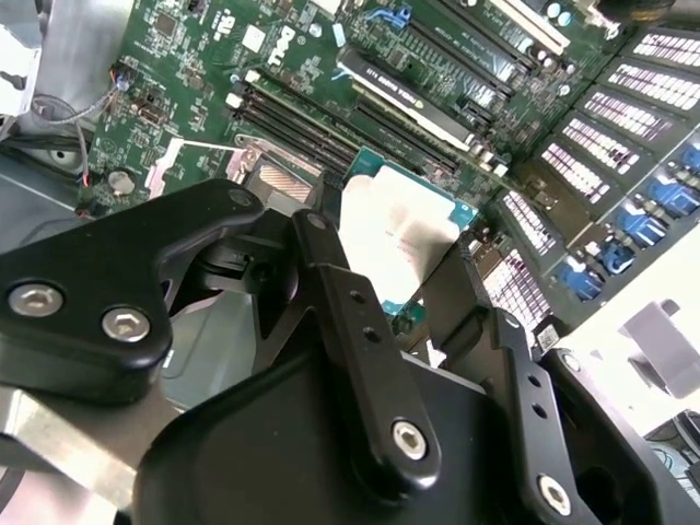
How much more depth does the green motherboard seen at (187, 66) have than the cpu seen at (396, 232)?
(A) 28.5 cm
(B) 3.9 cm
(C) 7.6 cm
(D) 14.7 cm
(D)
I need to know: is point (444, 450) over 3 cm from the camera?
(A) Yes
(B) No
(A)
Ranking point (410, 288) and point (97, 90) by distance from the camera, which comes out farther?
(A) point (97, 90)
(B) point (410, 288)
(A)
quick q: point (451, 261) farther from cam than point (424, 492)?
(A) No
(B) Yes
(B)
For this image, determine the depth of point (74, 20).
(A) 29.5 cm
(B) 15.7 cm
(C) 8.4 cm
(A)
So how far away from us is point (342, 148) in this picture?
(A) 32.1 cm
(B) 22.2 cm
(A)
What's the 3D distance the green motherboard seen at (187, 66) to the cpu seen at (396, 232)?
(A) 8.6 cm
(B) 14.1 cm
(C) 5.3 cm
(D) 23.0 cm
(D)
